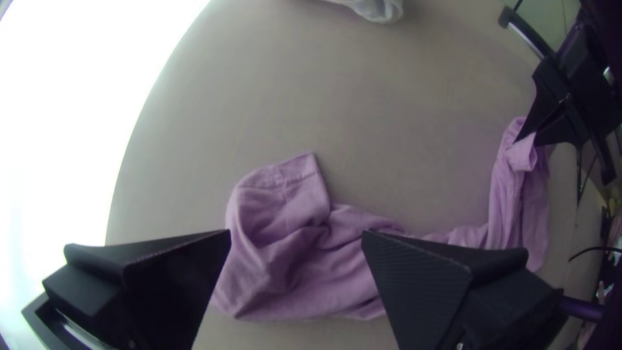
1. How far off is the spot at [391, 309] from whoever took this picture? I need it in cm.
7.7 centimetres
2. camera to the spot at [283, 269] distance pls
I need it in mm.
162 millimetres
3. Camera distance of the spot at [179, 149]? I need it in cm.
24.2 centimetres
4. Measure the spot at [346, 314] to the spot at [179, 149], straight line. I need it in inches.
10.1 inches
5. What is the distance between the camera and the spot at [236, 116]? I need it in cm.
23.6 centimetres
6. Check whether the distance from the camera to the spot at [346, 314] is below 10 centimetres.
No
